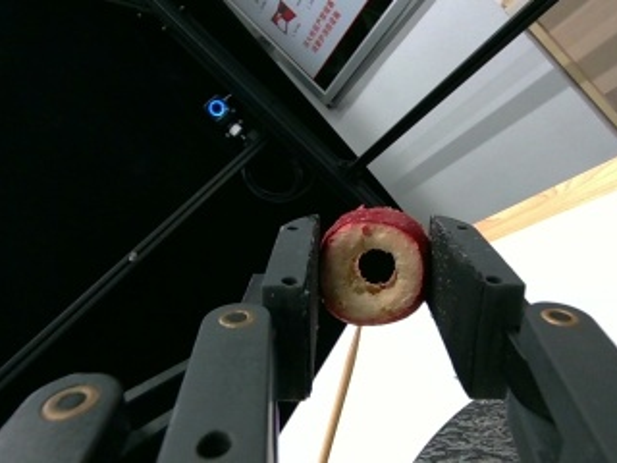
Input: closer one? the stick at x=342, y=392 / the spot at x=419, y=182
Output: The closer one is the stick at x=342, y=392.
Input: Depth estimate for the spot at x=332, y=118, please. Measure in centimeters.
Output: Roughly 182.5 centimeters.
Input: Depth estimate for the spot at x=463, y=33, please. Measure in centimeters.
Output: Approximately 136.7 centimeters.
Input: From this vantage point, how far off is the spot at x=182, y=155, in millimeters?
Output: Close to 1478 millimeters.
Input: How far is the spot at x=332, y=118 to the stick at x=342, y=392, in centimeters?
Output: Around 150.3 centimeters, point to point.
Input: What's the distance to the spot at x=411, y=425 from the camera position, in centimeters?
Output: Roughly 33.6 centimeters.
